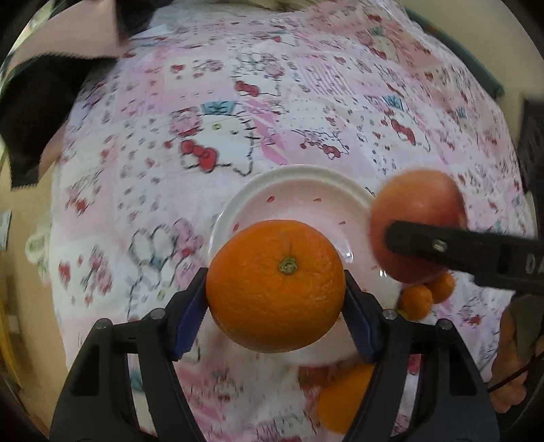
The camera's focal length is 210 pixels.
the apple at column 418, row 211 vs the white plate at column 299, row 177 farther	The white plate
depth to the surface at column 213, row 138	241 mm
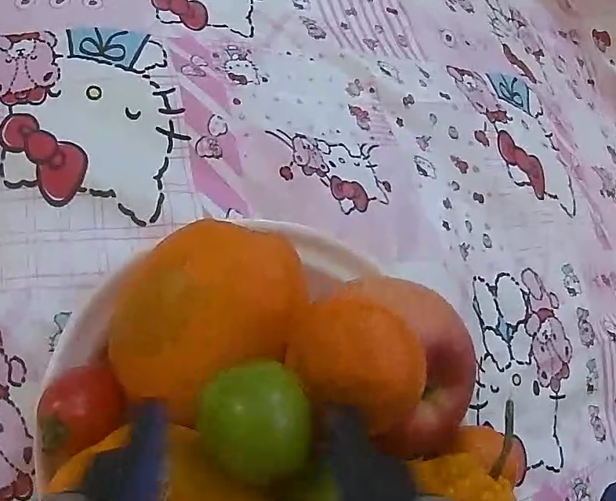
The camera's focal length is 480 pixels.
the surface at column 456, row 491 vs the small round green fruit at column 255, row 420 farther	The surface at column 456, row 491
depth to the white round plate at column 326, row 252	233 mm
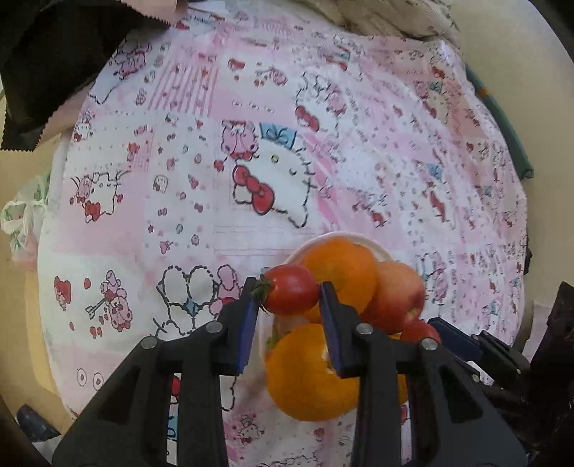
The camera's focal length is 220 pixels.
the surface at column 271, row 131 vs the surface at column 101, row 177 farther	The surface at column 271, row 131
depth to the pink cartoon-print cloth at column 215, row 151	219 mm
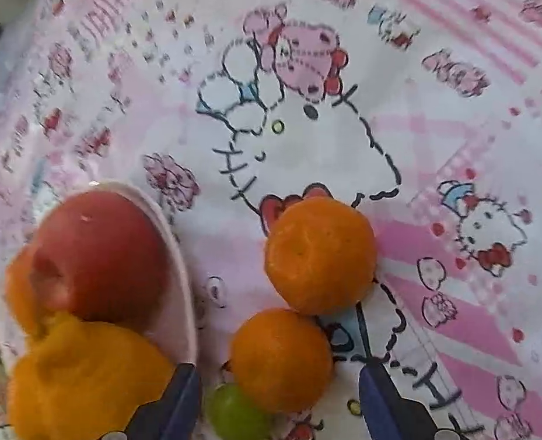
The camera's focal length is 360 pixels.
the small green fruit at column 237, row 417 vs the surface at column 501, row 151 farther	The small green fruit at column 237, row 417
depth to the surface at column 533, row 367	94 mm
